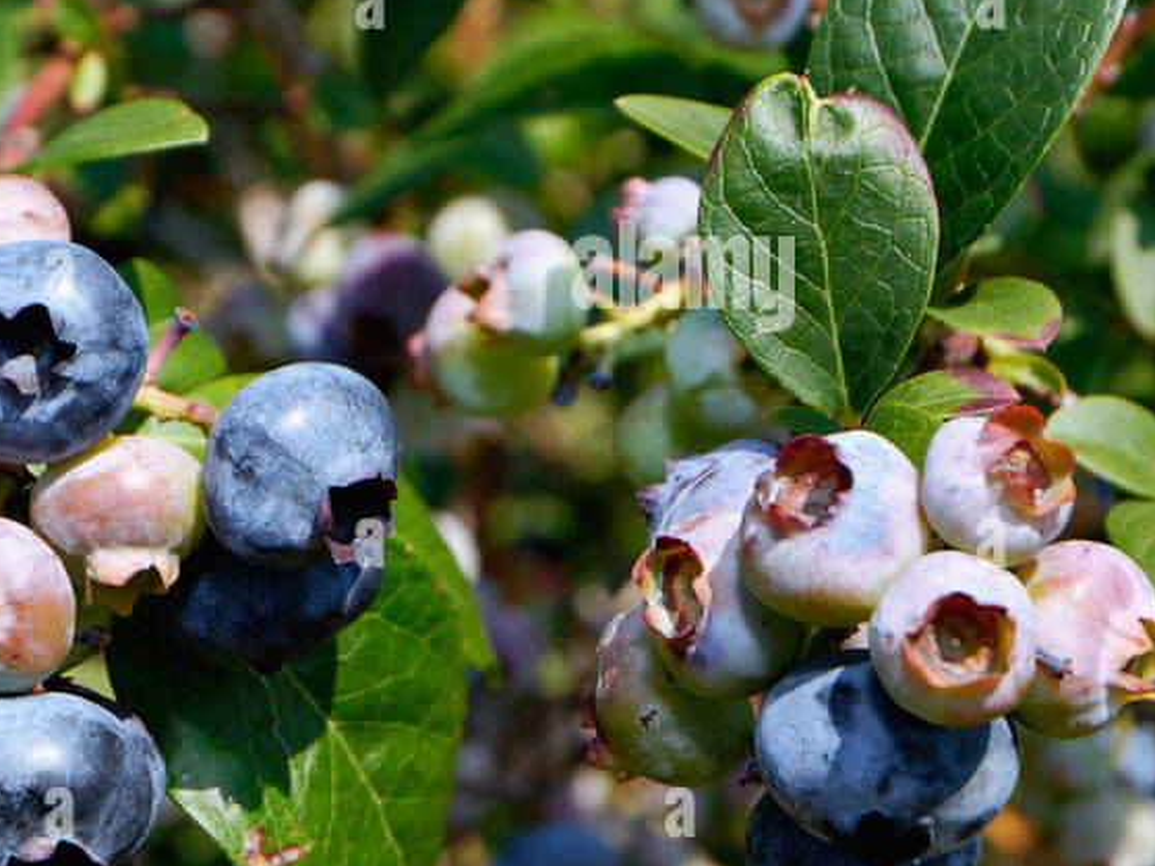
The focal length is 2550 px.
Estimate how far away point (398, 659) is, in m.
0.172
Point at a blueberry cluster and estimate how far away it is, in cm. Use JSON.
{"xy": [17, 527], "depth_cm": 15.5}
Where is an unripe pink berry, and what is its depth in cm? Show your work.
Pixel: (1093, 639)
Edges: (1079, 738), (1102, 541)
Span in pixels = √((1102 - 1079)² + (738 - 541)²) = 198 px
Actual span ≈ 1.2 cm
Depth = focal length · actual span / span in pixels = 2550 · 1.2 / 198 = 15.5 cm
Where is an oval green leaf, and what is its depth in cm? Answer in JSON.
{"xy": [326, 755], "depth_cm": 16.9}
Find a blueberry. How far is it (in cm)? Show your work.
Pixel: (878, 765)
Edges: (760, 719), (998, 811)
Span in pixels = √((998 - 760)² + (811 - 719)²) = 255 px
Actual span ≈ 1.5 cm
Depth = focal length · actual span / span in pixels = 2550 · 1.5 / 255 = 15.0 cm
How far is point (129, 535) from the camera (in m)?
0.155
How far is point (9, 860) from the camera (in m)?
0.151
